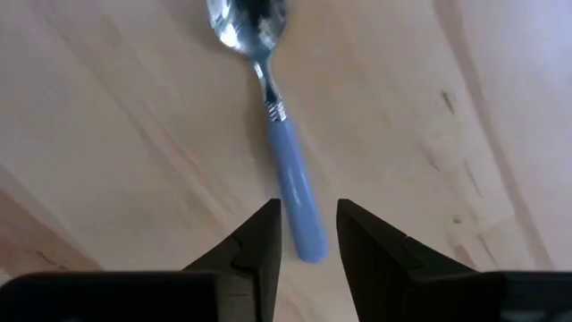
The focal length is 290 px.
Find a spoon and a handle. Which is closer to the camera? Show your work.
Spoon: pixel (247, 21), depth ≈ 12.9 cm
Handle: pixel (307, 227), depth ≈ 16.4 cm
Compare the depths: 12.9 < 16.4
Closer to the camera: spoon
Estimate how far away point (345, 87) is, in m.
0.156
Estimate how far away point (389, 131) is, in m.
0.163
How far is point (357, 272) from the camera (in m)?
0.084
